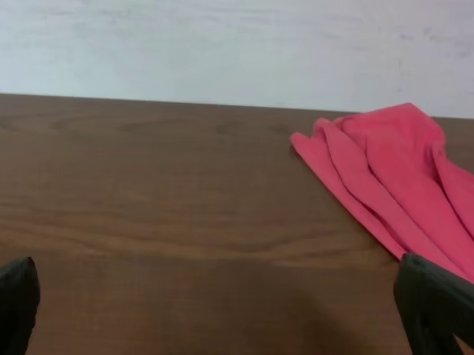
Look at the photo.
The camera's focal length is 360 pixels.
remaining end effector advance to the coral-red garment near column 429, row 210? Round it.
Approximately 10 in
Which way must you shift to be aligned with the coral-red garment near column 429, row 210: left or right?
Right
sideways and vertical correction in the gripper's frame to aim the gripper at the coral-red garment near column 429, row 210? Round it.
Right by 9 in, down by 5 in
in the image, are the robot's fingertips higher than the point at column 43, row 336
Yes
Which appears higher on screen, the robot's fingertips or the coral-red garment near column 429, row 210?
The coral-red garment near column 429, row 210
